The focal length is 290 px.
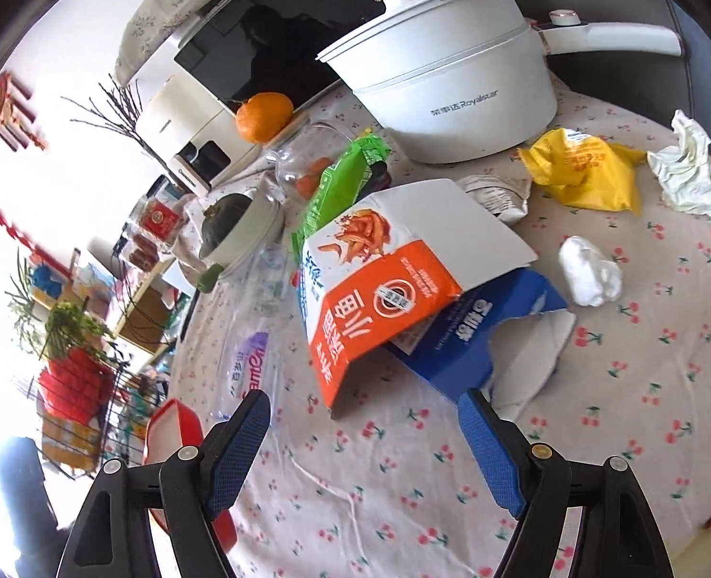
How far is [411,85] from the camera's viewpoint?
0.207 m

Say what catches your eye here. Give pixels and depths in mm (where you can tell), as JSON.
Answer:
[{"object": "clear plastic bottle", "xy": [254, 361]}, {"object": "torn blue carton", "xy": [483, 333], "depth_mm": 151}]

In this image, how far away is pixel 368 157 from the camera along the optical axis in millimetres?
222

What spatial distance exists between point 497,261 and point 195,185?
586mm

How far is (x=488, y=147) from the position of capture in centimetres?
23.9

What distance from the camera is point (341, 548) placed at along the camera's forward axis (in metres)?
0.139

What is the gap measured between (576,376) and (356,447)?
0.493ft

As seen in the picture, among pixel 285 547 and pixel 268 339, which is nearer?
pixel 285 547

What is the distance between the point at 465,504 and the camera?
0.122 m

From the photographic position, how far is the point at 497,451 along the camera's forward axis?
0.232 feet

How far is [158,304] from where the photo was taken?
35.94 inches

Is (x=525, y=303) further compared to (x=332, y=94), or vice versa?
(x=332, y=94)

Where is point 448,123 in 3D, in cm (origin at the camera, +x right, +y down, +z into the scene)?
(8.3, -15.3, 22.9)

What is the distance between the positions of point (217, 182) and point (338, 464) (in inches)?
23.04

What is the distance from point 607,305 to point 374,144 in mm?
240

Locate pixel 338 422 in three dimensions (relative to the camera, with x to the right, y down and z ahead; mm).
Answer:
(-14, 100, 205)

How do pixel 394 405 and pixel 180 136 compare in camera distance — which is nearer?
pixel 394 405

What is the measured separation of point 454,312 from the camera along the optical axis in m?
0.169
